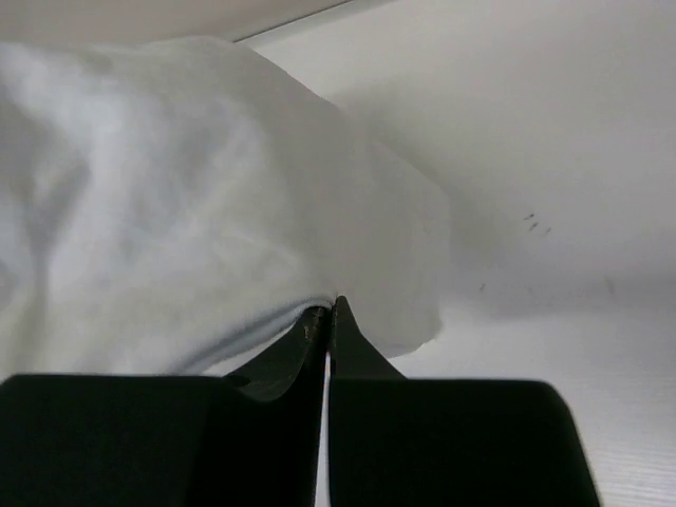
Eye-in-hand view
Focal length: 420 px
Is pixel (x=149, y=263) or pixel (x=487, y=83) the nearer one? pixel (x=149, y=263)
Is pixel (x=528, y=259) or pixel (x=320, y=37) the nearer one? pixel (x=528, y=259)
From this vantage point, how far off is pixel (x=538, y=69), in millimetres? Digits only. 441
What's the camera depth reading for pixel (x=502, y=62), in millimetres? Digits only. 455
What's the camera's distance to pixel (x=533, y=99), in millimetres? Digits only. 440
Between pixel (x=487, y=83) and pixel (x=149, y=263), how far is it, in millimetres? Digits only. 397
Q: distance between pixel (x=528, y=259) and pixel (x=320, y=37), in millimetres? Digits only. 379
